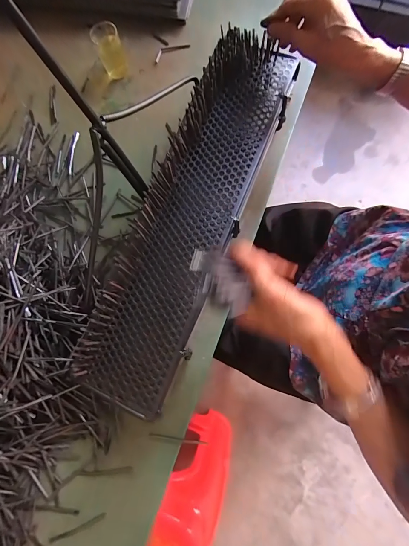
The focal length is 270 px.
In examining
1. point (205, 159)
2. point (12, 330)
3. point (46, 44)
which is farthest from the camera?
point (46, 44)

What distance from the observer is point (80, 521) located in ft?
1.406

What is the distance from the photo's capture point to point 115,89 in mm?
548

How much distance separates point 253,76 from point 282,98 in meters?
0.066

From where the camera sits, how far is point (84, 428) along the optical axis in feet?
1.458

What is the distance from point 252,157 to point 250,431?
0.949m

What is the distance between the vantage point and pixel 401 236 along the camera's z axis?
0.385 meters

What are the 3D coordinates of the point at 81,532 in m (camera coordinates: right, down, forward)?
(-0.195, 0.407, 0.428)

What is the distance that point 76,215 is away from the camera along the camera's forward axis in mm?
511

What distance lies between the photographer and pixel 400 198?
1.098 meters

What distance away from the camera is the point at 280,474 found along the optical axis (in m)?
0.957

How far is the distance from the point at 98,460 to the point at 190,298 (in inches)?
12.31

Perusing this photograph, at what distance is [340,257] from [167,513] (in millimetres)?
595

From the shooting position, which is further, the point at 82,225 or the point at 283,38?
the point at 82,225

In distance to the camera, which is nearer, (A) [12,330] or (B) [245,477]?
(A) [12,330]

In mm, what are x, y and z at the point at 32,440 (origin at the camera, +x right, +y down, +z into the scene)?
(-277, 267, 426)

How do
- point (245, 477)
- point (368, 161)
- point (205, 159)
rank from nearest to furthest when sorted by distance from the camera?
1. point (205, 159)
2. point (245, 477)
3. point (368, 161)

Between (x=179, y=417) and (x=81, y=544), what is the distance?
0.241 meters

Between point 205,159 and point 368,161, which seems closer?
point 205,159

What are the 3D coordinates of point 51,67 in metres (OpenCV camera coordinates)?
(-0.124, -0.166, 0.204)

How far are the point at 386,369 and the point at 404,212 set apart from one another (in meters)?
0.270

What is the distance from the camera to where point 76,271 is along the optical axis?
0.474m

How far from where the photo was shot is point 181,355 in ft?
1.249
